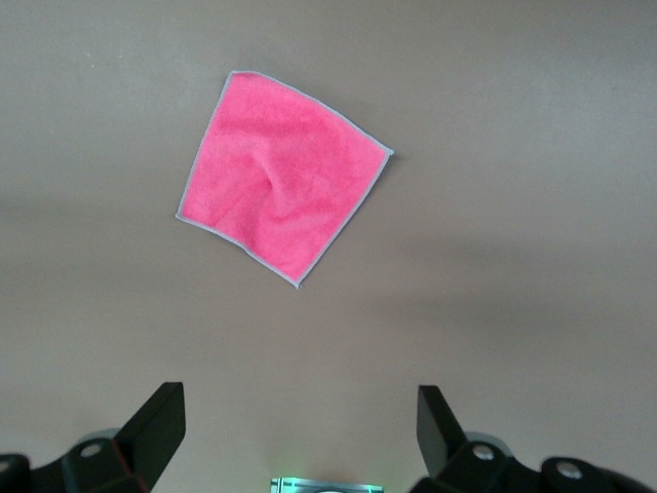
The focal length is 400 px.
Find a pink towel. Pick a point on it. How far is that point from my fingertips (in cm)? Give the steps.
Where the fingertips would meet: pixel (304, 392), depth ≈ 16.4 cm
Pink towel: pixel (283, 169), depth ≈ 53.6 cm
Ahead = object depth − fingertip depth = 53.6 − 16.4 = 37.2 cm
Right of the fingertips ≈ -5.3 cm
Down from the fingertips ≈ -16.5 cm
Distance = √(ahead² + right² + down²) = √(37.2² + (-5.3)² + (-16.5)²) = 41.0 cm
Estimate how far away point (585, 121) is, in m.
0.515
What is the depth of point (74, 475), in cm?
9.5
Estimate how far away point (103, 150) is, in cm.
53.4
